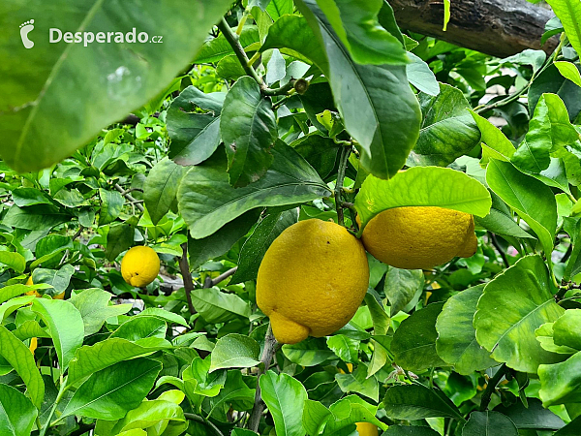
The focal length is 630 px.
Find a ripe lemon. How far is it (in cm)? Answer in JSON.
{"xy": [312, 280], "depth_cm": 43.3}
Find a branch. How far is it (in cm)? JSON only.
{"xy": [261, 371], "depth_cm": 57.1}
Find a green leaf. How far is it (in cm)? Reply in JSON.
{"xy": [233, 202], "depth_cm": 42.2}
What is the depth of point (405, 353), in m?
0.516
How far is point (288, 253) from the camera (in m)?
0.440
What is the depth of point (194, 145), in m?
0.445
